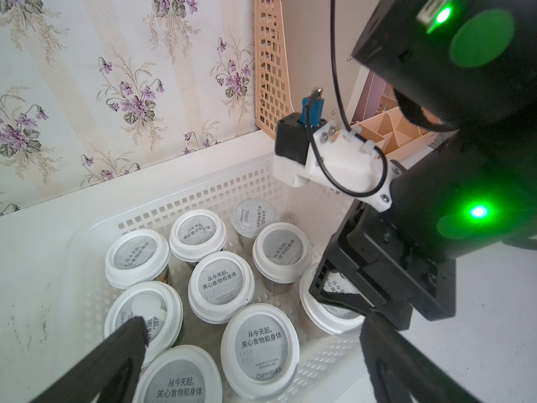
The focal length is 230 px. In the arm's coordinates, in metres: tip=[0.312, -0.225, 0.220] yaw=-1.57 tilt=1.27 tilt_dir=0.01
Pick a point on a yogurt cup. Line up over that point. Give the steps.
Yogurt cup: pixel (222, 279)
Going straight down, the gripper lands at: (256, 384)
Gap right in the picture ≈ -0.037 m
Gap up in the picture ≈ 0.087 m
Picture right, in the arm's axes = (cos(yaw), sin(yaw)) = (cos(-1.57), sin(-1.57)) = (0.001, -1.000)
Picture up, in the arm's axes = (-sin(yaw), cos(yaw)) = (1.000, 0.001)
Move = gap right × picture right + gap up × picture up = -0.037 × (0.001, -1.000) + 0.087 × (1.000, 0.001) = (0.087, 0.037) m
New position = tip + move = (0.312, -0.225) + (0.087, 0.037) = (0.399, -0.188) m
Distance to move = √(0.087² + 0.037²) = 0.095 m
Lined up before moving (within 0.02 m)? 0.095 ≥ 0.02, so no
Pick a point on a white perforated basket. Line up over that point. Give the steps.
White perforated basket: pixel (195, 193)
Going straight down, the gripper lands at: (256, 384)
Gap right in the picture ≈ -0.086 m
Gap up in the picture ≈ 0.202 m
Picture right, in the arm's axes = (cos(yaw), sin(yaw)) = (cos(-1.57), sin(-1.57)) = (0.001, -1.000)
Picture up, in the arm's axes = (-sin(yaw), cos(yaw)) = (1.000, 0.001)
Move = gap right × picture right + gap up × picture up = -0.086 × (0.001, -1.000) + 0.202 × (1.000, 0.001) = (0.202, 0.086) m
New position = tip + move = (0.312, -0.225) + (0.202, 0.086) = (0.514, -0.139) m
Distance to move = √(0.202² + 0.086²) = 0.220 m
Lined up before moving (within 0.02 m)? 0.220 ≥ 0.02, so no
